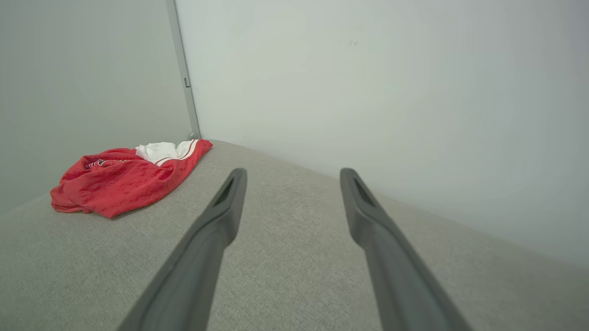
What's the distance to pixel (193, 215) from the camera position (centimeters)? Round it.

35 cm.

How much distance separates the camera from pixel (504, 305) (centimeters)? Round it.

24 cm.

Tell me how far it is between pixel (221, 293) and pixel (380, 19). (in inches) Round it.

22 in.

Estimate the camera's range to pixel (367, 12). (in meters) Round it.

0.48 m.

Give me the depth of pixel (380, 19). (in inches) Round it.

19 in.

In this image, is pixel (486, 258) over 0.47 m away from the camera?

No.

